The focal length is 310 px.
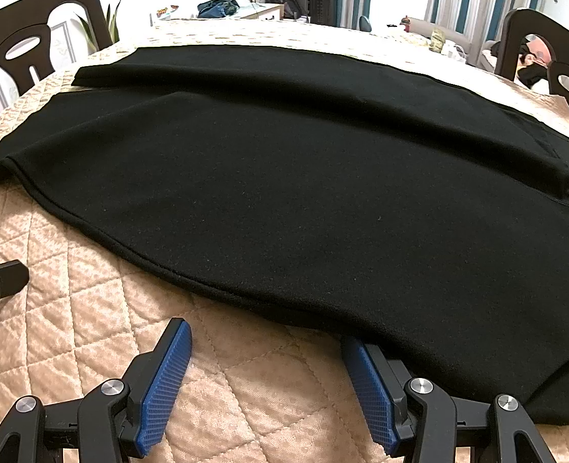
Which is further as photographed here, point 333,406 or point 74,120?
point 74,120

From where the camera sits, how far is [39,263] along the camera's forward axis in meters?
0.133

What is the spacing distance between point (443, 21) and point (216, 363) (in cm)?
443.5

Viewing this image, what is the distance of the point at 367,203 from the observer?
16.1 centimetres

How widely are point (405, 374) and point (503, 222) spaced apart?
0.133 m

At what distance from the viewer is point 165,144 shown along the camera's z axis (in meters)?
0.197

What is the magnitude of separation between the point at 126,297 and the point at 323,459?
10.6 cm

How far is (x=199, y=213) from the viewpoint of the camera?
154 mm

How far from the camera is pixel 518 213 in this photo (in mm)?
166

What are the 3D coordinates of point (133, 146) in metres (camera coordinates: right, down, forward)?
(-0.104, -0.060, 0.195)

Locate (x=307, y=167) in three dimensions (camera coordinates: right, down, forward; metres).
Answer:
(0.014, -0.037, 0.181)

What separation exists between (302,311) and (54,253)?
13.7cm

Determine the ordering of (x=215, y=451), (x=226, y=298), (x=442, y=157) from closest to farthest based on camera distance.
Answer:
(x=215, y=451) → (x=226, y=298) → (x=442, y=157)

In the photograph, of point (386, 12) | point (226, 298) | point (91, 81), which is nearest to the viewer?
point (226, 298)

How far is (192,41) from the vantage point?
15.57 inches

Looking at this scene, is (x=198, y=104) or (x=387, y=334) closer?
(x=387, y=334)

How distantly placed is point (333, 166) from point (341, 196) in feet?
0.091

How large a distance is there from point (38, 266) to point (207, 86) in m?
0.201

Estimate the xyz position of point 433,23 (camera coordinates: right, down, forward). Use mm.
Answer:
(1941, -2657, 2999)

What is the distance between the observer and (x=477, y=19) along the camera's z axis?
8.677ft

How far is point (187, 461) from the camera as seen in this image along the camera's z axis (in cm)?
8.4

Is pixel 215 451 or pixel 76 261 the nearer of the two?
pixel 215 451

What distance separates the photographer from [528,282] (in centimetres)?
12.9
